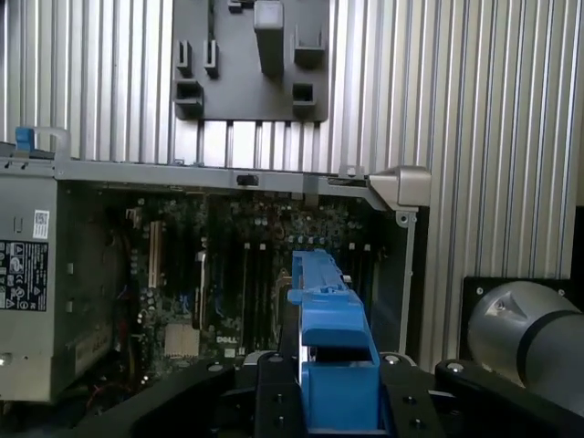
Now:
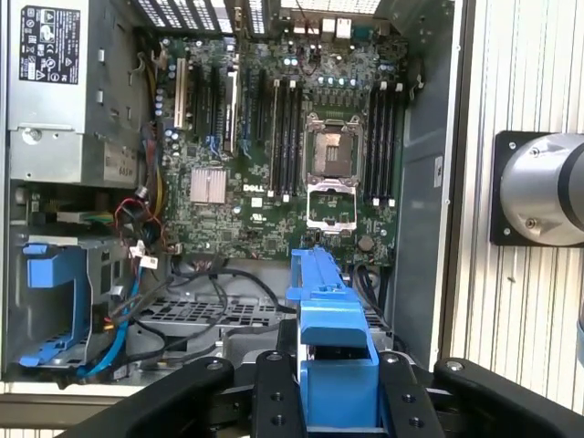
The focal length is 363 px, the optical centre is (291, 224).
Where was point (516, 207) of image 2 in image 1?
[482, 358]
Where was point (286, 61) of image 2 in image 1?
[257, 221]
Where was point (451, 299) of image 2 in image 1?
out of view
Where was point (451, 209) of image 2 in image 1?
hidden
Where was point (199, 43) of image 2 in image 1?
[173, 202]
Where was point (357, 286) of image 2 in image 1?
hidden
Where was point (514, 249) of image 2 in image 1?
hidden
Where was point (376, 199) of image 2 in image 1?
hidden
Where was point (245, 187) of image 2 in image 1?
[219, 339]
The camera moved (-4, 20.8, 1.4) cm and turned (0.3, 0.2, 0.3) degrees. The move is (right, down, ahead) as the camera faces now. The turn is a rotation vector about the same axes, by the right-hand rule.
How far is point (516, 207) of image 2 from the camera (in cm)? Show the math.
In image 1: (482, 358)
Lens distortion: small
Without the rotation = (482, 358) rotated by (-0.3, -0.2, -0.3) degrees = (481, 359)
Disparity in y = 359 - 207 = 152 px
Pixels from centre = 359 - 224 = 135 px
Depth = (focal length * move down - pixels from centre * move ahead) / disparity = (363 * 20.8 - 135 * 1.4) / 152 = (7550.4 - 189) / 152 = 7361.4 / 152 = 48.4 cm
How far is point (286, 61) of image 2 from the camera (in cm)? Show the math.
In image 1: (257, 221)
Lens distortion: small
Without the rotation = (257, 221) rotated by (-0.3, -0.2, -0.3) degrees = (256, 223)
Disparity in y = 223 - 61 = 162 px
Pixels from centre = 223 - 224 = -1 px
Depth = (focal length * move down - pixels from centre * move ahead) / disparity = (363 * 20.8 - (-1) * 1.4) / 162 = (7550.4 - (-1.4)) / 162 = 7551.8 / 162 = 46.6 cm
